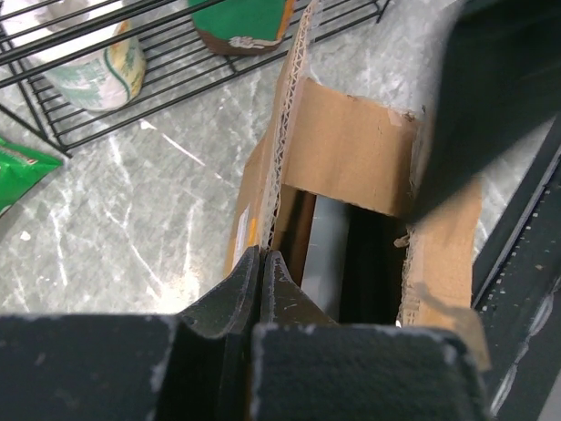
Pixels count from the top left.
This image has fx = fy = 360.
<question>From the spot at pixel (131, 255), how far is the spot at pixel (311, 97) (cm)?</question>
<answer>about 27.4 cm</answer>
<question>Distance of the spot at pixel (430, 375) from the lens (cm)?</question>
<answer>about 3.1 cm</answer>
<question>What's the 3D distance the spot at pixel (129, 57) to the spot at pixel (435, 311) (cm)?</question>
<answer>about 35.5 cm</answer>
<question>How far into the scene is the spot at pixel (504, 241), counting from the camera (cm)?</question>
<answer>about 44.6 cm</answer>
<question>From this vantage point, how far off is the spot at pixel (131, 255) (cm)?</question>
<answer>about 38.9 cm</answer>
